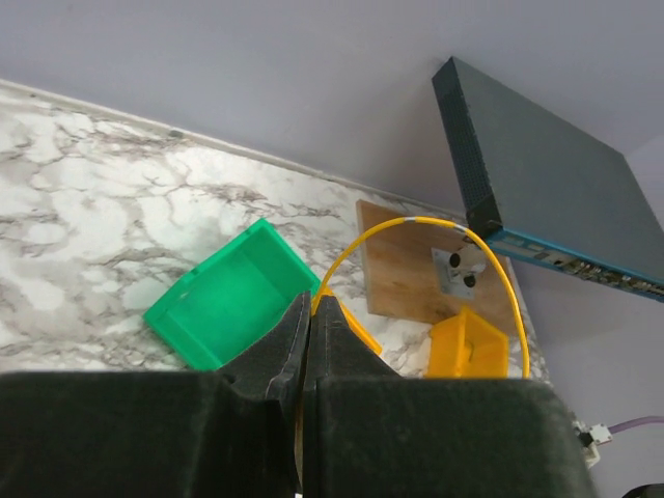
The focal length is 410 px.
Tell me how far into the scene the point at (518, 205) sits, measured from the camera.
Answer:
Around 458 millimeters.
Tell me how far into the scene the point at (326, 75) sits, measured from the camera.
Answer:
Around 570 millimeters.
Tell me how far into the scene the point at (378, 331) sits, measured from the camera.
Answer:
Around 665 millimeters.
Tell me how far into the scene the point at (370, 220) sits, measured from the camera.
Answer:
Around 757 millimeters.
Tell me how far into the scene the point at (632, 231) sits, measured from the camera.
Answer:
Around 604 millimeters.
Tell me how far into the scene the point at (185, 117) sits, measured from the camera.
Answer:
Around 602 millimeters.
